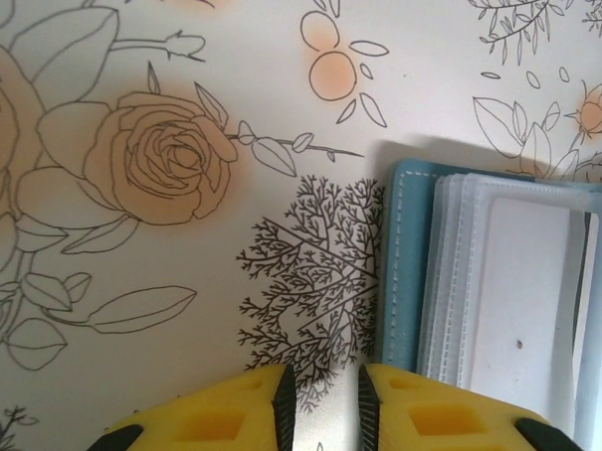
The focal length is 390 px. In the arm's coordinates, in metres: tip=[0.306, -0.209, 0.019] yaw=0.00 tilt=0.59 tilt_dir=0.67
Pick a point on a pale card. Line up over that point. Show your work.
Pale card: at (517, 299)
Where the gripper would land: (318, 371)
Offset right in the image ≈ 0.053 m
Offset up in the image ≈ 0.016 m
Image right, in the arm's axes = (cos(yaw), sin(yaw)) = (cos(0.00), sin(0.00)) = (1.000, 0.000)
Image up, in the arm's axes = (-sin(yaw), cos(yaw)) = (0.000, 1.000)
Move = offset right × image right + offset up × image up = 0.053 × (1.000, 0.000) + 0.016 × (0.000, 1.000) = (0.053, 0.016) m
Target = tip + move = (0.306, -0.209) + (0.053, 0.016) = (0.359, -0.193) m
Length of the move = √(0.053² + 0.016²) = 0.055 m
Lined up already (within 0.02 m)? 0.055 ≥ 0.02, so no
